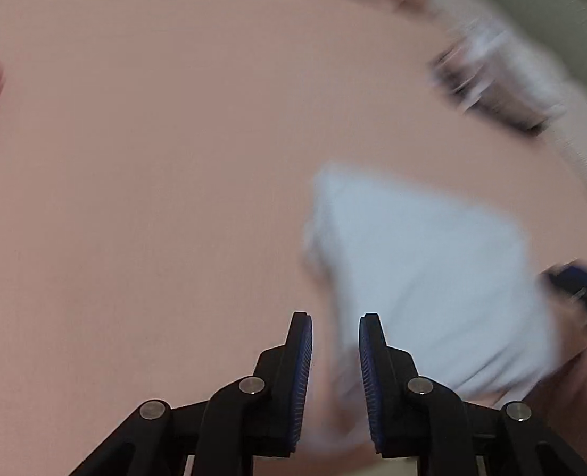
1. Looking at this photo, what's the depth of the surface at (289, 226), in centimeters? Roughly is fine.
22 cm
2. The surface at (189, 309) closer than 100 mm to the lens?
no
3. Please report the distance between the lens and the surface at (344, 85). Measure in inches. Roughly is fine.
13 in
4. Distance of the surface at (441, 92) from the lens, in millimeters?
398 mm
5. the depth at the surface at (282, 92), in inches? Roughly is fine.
11 in
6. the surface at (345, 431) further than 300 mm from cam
no
